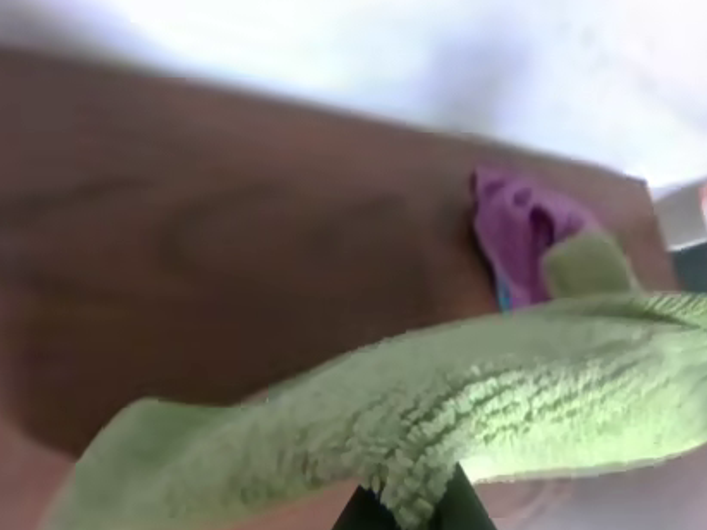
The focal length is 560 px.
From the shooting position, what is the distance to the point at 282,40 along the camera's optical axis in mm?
387

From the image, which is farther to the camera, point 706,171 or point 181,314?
point 706,171

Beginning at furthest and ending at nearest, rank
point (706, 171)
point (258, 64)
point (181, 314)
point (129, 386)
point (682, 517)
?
point (706, 171)
point (682, 517)
point (258, 64)
point (181, 314)
point (129, 386)

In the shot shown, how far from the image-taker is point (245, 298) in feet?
1.13

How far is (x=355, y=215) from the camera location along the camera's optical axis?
42.3 cm

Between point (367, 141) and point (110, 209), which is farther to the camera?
point (367, 141)

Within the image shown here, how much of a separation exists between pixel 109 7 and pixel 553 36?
334 mm

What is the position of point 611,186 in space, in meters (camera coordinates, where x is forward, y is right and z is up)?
(0.776, 0.373, 0.113)

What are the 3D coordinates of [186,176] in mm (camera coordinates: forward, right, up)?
(343, -97, 52)

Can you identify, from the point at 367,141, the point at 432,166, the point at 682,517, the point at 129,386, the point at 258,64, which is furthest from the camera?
the point at 682,517

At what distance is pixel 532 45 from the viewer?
1.531 ft

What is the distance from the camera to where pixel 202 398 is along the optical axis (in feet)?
1.01

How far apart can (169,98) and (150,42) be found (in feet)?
0.14

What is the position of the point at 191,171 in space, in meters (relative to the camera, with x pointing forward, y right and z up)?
(0.345, -0.095, 0.056)

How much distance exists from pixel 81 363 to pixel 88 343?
0.034 feet

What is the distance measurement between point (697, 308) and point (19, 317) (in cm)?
31.1

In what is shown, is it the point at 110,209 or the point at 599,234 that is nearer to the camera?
the point at 110,209

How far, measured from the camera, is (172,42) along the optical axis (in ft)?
1.19

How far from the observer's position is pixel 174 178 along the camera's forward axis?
337 millimetres

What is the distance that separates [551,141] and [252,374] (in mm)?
493

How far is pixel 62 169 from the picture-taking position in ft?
0.98

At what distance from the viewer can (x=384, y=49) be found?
422mm

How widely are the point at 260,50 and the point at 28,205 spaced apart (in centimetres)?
18.4
